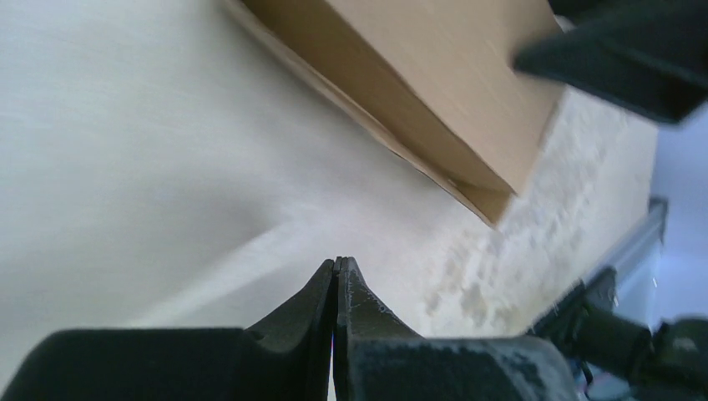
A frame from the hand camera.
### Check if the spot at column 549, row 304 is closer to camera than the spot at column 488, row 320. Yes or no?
no

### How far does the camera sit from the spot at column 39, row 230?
roughly 12.3 cm

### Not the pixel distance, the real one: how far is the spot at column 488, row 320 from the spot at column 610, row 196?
roughly 24.5 cm

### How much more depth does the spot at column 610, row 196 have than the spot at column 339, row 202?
roughly 23.0 cm

